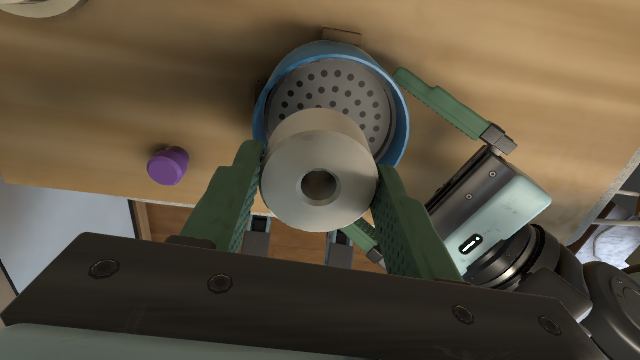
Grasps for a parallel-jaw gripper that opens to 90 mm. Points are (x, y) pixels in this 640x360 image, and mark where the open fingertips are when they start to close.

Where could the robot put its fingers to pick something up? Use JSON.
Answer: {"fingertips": [[151, 141], [198, 175]]}

